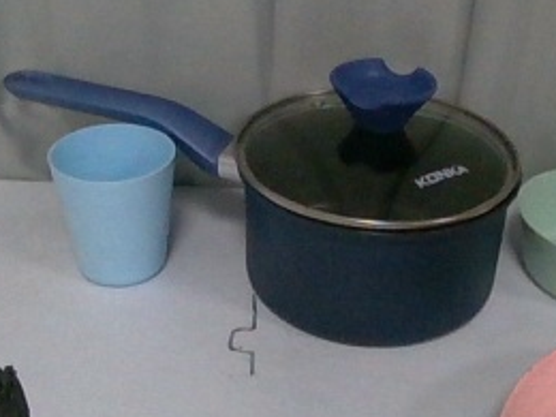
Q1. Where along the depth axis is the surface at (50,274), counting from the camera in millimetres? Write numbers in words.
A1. five hundred fifty-four millimetres

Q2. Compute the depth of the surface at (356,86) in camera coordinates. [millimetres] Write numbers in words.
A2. four hundred eighty-six millimetres

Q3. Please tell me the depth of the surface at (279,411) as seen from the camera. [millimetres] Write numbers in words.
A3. four hundred fifty-three millimetres

